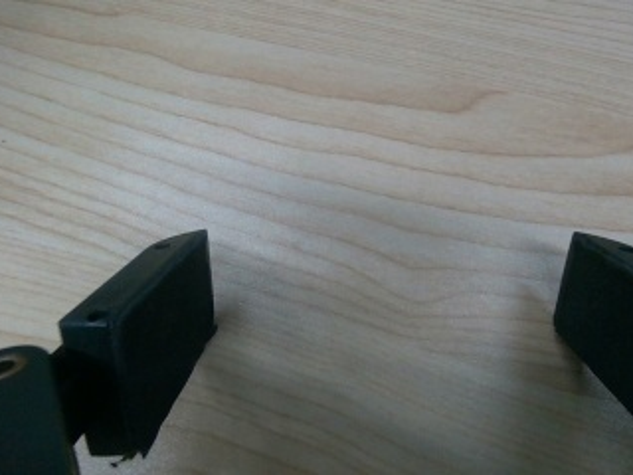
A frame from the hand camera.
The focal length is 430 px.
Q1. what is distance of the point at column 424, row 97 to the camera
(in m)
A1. 0.131 m

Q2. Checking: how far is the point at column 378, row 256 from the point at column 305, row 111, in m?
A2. 0.053 m

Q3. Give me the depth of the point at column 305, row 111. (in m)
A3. 0.132 m

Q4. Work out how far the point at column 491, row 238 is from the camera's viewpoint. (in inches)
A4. 4.3 in

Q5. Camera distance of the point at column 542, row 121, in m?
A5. 0.124 m

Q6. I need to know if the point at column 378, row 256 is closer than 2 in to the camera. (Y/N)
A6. N

